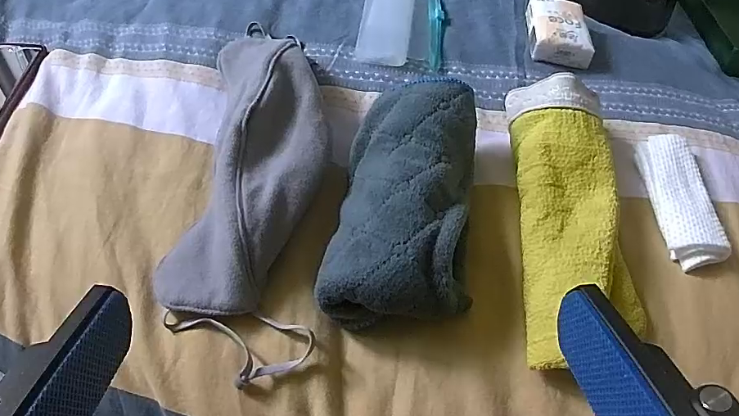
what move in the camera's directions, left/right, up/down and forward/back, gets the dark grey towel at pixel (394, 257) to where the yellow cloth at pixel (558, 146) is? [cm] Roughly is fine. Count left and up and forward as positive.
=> (-11, 6, 5)
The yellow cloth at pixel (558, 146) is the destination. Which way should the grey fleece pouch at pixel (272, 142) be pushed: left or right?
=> right
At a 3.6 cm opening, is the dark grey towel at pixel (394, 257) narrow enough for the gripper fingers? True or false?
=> False
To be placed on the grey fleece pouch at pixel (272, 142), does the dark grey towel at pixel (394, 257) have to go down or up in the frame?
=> up
